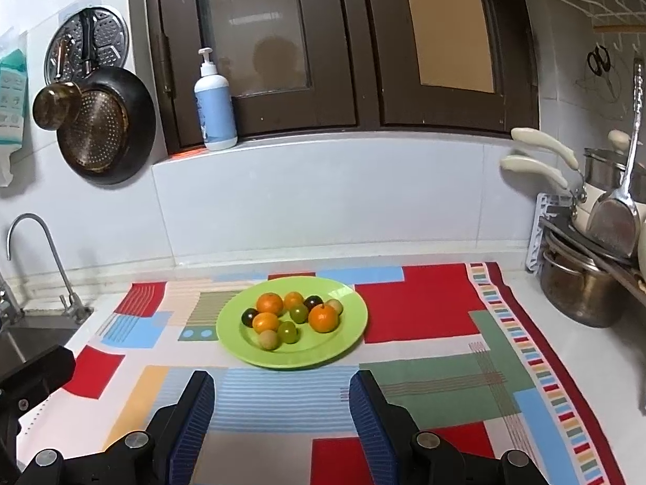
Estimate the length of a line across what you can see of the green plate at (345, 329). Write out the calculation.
Physical size ≈ 21.8 cm
Opposite edges: (215, 326), (368, 319)
Size in the image = √((368 - 215)² + (326 - 319)²) = 153 px
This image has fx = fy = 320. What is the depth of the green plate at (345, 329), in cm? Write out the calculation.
Distance = focal length · physical size / size in the image = 320 · 21.8 / 153 = 45.6 cm
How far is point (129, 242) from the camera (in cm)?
60.2
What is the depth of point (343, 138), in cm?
47.5
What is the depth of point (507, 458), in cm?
6.2
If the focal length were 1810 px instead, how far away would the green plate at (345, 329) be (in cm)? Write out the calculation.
Distance = focal length · physical size / size in the image = 1810 · 21.8 / 153 = 257.9 cm
